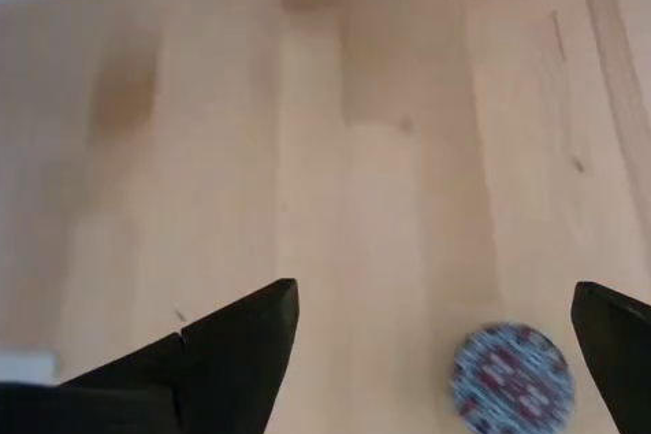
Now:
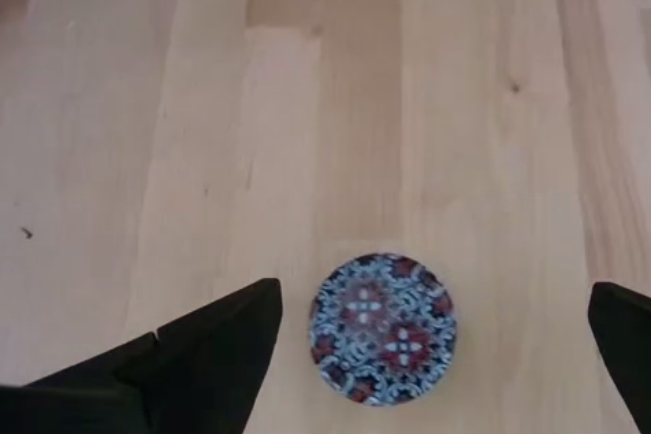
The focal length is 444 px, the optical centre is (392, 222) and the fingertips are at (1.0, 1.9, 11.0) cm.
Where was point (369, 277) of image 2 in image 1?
[499, 344]
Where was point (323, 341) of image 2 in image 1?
[467, 399]
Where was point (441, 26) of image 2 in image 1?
[510, 117]
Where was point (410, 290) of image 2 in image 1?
[534, 354]
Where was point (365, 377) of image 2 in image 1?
[506, 427]
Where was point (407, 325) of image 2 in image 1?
[535, 383]
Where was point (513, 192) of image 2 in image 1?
[590, 258]
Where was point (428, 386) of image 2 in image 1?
[557, 432]
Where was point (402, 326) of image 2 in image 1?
[531, 384]
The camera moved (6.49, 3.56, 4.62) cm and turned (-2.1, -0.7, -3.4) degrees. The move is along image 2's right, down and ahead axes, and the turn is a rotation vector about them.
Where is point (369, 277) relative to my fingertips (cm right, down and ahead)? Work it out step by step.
Match in image 1: (499, 344)
Lens distortion: small
Corrected for the turn = (499, 344) rotated by (2.1, 0.7, 3.4) degrees = (497, 333)
Shift in x = 497 - 369 = 128 px
Pixels from centre = 497 - 392 = 105 px
Depth = (focal length * move right - pixels from centre * move ahead) / shift = (444 * 6.49 - 105 * 4.62) / 128 = (2881.56 - 485.1) / 128 = 2396.46 / 128 = 18.7 cm
Right of the camera = (x - centre x) * depth / focal length = (369 - 392) * 18.7 / 444 = -1.0 cm
Down from the camera = (y - centre y) * depth / focal length = (277 - 222) * 18.7 / 444 = 2.3 cm
Offset = (right, down, depth) - fingertips = (-1.0, 2.3, 18.7) - (1.0, 1.9, 11.0) = (-2.0, 0.4, 7.7) cm
Between the fingers? no
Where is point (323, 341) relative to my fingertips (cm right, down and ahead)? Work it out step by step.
Match in image 1: (467, 399)
Lens distortion: small
Corrected for the turn = (467, 399) rotated by (2.1, 0.7, 3.4) degrees = (461, 385)
Shift in x = 461 - 323 = 138 px
Pixels from centre = 461 - 392 = 69 px
Depth = (focal length * move right - pixels from centre * move ahead) / shift = (444 * 6.49 - 69 * 4.62) / 138 = (2881.56 - 318.78) / 138 = 2562.78 / 138 = 18.6 cm
Right of the camera = (x - centre x) * depth / focal length = (323 - 392) * 18.6 / 444 = -2.9 cm
Down from the camera = (y - centre y) * depth / focal length = (341 - 222) * 18.6 / 444 = 5.0 cm
Offset = (right, down, depth) - fingertips = (-2.9, 5.0, 18.6) - (1.0, 1.9, 11.0) = (-3.9, 3.1, 7.6) cm
Between the fingers? no
